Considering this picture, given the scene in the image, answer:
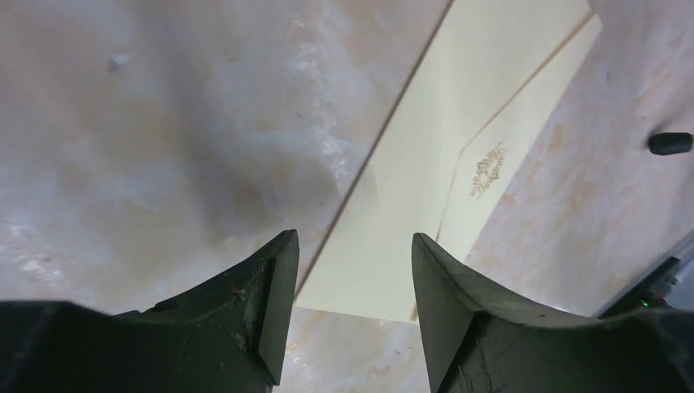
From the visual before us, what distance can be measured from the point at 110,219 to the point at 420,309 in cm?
11.5

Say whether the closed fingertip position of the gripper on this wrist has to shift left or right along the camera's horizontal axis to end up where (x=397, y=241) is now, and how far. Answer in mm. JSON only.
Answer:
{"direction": "right", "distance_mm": 25}

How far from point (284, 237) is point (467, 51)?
12.6cm

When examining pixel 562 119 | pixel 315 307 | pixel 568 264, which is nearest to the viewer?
pixel 315 307

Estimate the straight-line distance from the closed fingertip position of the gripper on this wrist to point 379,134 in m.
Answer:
0.053

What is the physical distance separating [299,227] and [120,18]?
0.332 ft

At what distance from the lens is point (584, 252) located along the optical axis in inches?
13.23

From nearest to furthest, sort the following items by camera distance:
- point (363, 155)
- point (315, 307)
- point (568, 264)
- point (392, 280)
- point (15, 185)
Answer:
point (15, 185) → point (363, 155) → point (315, 307) → point (392, 280) → point (568, 264)

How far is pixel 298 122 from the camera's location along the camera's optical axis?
145 millimetres

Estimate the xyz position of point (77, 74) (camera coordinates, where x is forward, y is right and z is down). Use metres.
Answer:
(0.105, -0.083, -0.037)

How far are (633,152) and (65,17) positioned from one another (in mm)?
389

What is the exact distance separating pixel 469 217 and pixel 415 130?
8.0cm

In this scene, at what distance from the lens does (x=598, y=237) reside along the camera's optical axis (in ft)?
1.115

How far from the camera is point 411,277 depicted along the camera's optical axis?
22.0cm

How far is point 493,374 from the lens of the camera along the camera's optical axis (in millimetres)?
61

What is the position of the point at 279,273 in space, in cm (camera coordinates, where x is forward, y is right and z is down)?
(11.0, -2.3, 2.4)

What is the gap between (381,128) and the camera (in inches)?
6.54

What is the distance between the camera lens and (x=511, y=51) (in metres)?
0.188

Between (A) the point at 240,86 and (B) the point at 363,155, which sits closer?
(A) the point at 240,86

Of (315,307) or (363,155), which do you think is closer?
(363,155)

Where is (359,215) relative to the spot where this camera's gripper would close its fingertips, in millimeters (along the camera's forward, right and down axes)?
(30, 3, -10)

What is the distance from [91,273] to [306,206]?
0.085 metres

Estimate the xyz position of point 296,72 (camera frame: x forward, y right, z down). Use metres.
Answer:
(0.137, -0.022, -0.048)

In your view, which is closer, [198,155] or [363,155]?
[198,155]

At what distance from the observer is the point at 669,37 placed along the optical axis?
0.263 meters

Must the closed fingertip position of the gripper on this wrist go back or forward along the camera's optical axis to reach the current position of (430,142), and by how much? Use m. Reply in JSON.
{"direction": "forward", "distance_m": 0.035}

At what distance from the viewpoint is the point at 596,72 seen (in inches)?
9.22
